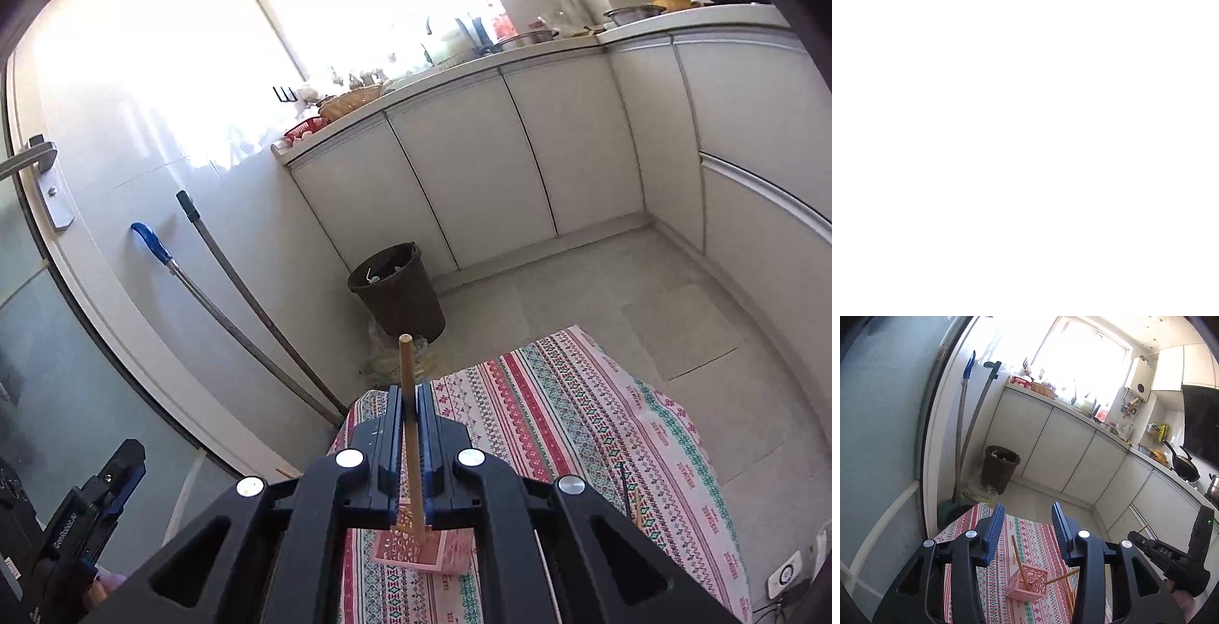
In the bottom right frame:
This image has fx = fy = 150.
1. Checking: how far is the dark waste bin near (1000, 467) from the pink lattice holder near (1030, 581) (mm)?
around 728 mm
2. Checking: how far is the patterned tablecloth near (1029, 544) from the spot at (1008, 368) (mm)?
around 1042 mm
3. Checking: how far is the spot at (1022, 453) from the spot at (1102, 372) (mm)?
around 1456 mm
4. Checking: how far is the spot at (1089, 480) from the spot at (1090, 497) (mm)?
around 193 mm
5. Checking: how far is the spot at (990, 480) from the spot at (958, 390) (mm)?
around 677 mm
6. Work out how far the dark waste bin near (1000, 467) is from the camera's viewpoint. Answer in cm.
around 94.0 cm
